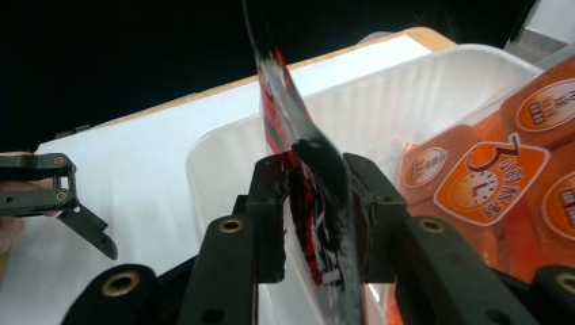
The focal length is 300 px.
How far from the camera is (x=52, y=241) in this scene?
0.858ft

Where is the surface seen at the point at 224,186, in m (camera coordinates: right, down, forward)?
(-0.044, 0.017, 0.207)

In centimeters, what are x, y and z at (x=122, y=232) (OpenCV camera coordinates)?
(-14.4, 6.2, 25.8)

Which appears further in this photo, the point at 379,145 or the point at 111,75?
the point at 111,75

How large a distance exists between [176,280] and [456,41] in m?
1.45

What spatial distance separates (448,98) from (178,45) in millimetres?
998

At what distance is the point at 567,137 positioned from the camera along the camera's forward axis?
13.7 cm

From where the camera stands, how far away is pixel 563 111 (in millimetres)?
147

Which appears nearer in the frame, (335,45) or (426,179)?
(426,179)

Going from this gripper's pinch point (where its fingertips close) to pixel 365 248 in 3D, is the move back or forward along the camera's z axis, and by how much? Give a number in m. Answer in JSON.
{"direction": "back", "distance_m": 0.036}

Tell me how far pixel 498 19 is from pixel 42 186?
1.35 meters

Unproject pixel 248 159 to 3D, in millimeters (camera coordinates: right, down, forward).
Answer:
(-27, -2, 211)

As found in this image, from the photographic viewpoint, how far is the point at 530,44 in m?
1.42

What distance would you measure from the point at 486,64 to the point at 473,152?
88mm

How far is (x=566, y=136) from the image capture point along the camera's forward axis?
13.8 cm

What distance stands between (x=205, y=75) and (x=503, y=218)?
1161mm

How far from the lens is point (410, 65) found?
21.7 cm

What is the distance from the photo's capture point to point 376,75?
213 millimetres

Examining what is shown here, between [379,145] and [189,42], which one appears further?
[189,42]

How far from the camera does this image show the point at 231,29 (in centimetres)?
107.2

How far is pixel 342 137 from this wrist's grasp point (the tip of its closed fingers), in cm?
13.4

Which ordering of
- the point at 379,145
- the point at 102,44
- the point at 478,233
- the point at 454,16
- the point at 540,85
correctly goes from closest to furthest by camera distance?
the point at 478,233, the point at 540,85, the point at 379,145, the point at 102,44, the point at 454,16

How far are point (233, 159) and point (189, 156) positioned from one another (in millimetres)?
35

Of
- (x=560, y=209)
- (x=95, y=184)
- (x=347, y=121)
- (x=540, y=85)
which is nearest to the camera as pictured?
(x=560, y=209)

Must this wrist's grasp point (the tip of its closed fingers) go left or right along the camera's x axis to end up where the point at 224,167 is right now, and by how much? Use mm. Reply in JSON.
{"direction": "left", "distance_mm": 51}

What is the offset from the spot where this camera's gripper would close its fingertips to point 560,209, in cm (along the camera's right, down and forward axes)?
(10.3, 1.3, 0.8)

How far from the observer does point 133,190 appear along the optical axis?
0.945 feet
